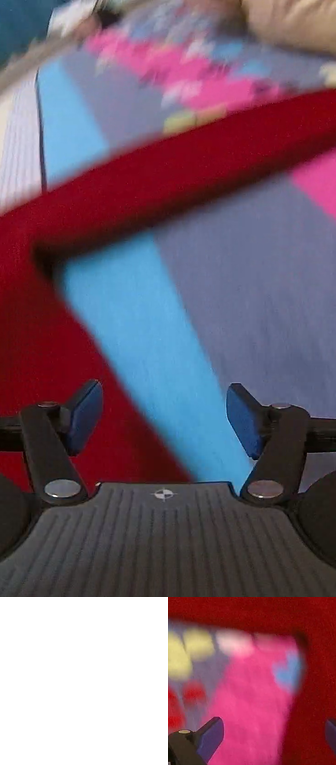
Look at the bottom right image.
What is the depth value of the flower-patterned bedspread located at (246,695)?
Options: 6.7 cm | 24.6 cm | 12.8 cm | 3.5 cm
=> 24.6 cm
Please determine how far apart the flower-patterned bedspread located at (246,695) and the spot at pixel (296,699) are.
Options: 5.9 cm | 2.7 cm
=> 5.9 cm
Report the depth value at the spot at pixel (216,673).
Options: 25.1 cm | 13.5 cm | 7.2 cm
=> 25.1 cm
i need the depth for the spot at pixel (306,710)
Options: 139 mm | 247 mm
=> 247 mm
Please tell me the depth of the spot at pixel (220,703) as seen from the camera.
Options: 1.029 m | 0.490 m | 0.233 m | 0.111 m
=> 0.233 m
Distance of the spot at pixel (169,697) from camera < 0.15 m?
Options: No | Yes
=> No
